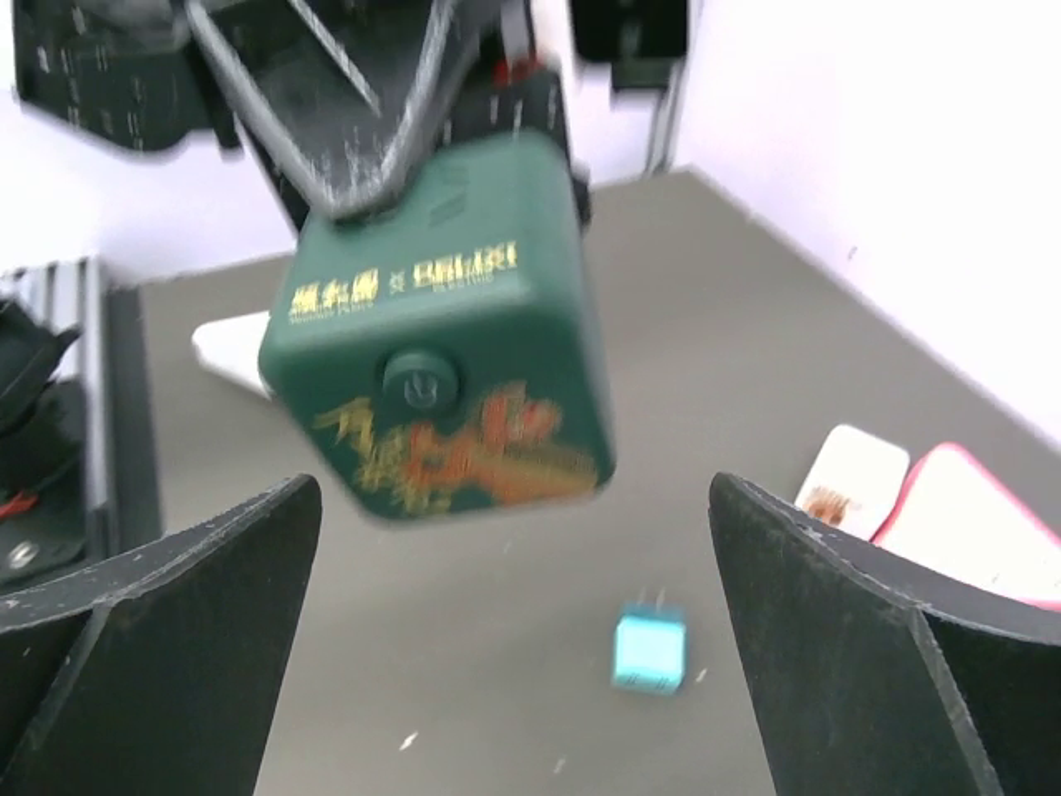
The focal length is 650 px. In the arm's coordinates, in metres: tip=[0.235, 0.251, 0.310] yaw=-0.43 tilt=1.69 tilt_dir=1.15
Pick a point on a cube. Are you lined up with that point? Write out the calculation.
Cube: at (650, 634)
Spot straight below the gripper: (514, 491)
Error right in the image: about 0.097 m
Error up in the image: about 0.102 m, ignoring height (the point only appears below the landing spot because of the viewpoint)
Image right, in the arm's axes = (cos(yaw), sin(yaw)) = (cos(-0.43), sin(-0.43)) = (0.909, -0.417)
Image up, in the arm's axes = (-sin(yaw), cos(yaw)) = (0.417, 0.909)
Move = error right * image right + error up * image up = 0.097 * (0.909, -0.417) + 0.102 * (0.417, 0.909) = (0.131, 0.052) m
New position = tip + move = (0.235, 0.251) + (0.131, 0.052) = (0.366, 0.303) m
Distance to move = sqrt(0.131^2 + 0.052^2) = 0.141 m
Lined up (within 0.02 m)? 0.141 >= 0.02, so no
